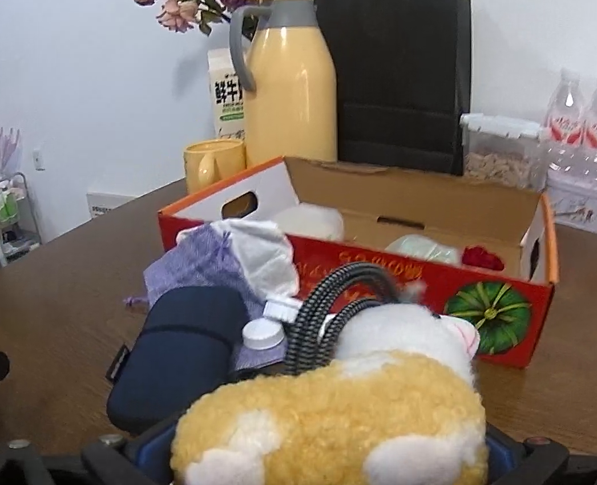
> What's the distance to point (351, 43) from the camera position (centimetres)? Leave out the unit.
63.4
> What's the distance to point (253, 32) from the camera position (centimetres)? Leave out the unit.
70.7
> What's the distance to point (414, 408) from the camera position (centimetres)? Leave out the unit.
9.0
